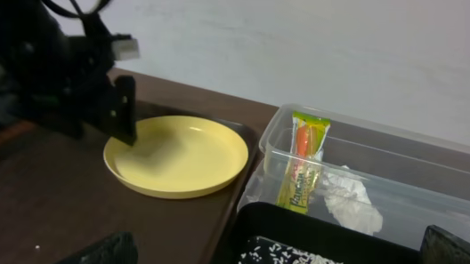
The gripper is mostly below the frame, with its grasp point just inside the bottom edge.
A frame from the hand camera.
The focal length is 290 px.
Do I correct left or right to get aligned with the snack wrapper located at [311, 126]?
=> Right.
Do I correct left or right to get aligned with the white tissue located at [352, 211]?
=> Right.
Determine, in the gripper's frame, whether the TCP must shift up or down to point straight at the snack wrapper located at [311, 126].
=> Down.
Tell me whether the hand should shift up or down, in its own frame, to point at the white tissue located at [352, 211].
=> Down.
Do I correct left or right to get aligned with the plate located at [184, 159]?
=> Left.
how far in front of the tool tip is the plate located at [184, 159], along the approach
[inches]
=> 11.2 in.
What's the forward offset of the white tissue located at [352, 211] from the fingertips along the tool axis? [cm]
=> 19.7 cm.
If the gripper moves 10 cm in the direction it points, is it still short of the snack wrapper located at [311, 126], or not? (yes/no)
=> Yes.
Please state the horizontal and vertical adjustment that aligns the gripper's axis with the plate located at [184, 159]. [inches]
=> Left 4.9 in, then down 4.3 in.
